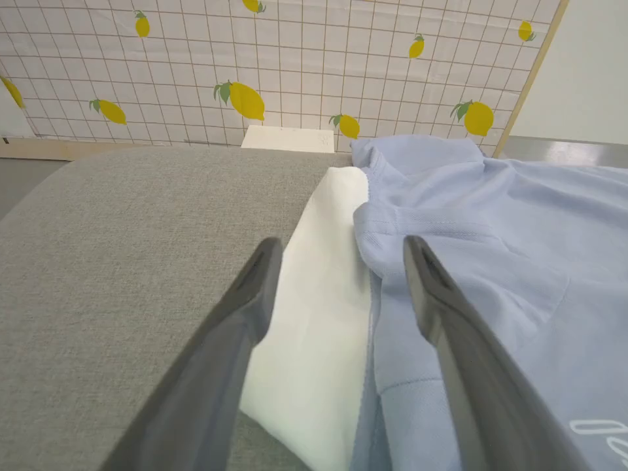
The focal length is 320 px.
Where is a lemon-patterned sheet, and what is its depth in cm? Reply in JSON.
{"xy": [166, 72], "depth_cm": 74.0}
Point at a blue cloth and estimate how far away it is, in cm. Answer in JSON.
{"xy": [594, 254], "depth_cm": 24.3}
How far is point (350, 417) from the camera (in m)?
0.15
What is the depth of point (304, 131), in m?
0.84
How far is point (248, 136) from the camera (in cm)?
79.9
